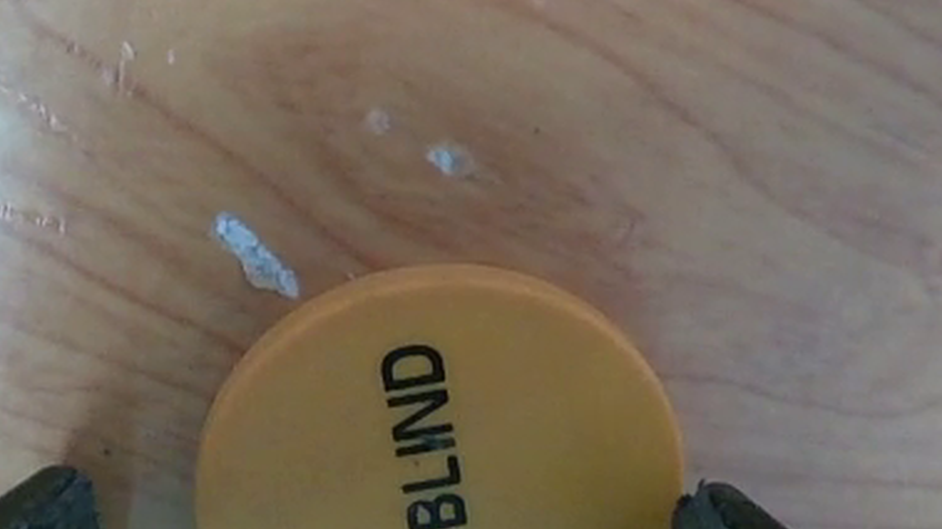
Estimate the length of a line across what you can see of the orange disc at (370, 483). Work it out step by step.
Physical size ≈ 4.7 cm
Opposite edges: (197, 483), (679, 483)
Apparent size = 679 - 197 = 482 px
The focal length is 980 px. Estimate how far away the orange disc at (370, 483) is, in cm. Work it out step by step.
Depth = focal length · physical size / apparent size = 980 · 4.7 / 482 = 9.6 cm
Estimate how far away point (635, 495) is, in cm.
9.5
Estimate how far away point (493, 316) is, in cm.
8.9
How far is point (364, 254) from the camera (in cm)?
9.0
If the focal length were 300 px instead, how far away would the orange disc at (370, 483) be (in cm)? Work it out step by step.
Depth = focal length · physical size / apparent size = 300 · 4.7 / 482 = 2.9 cm
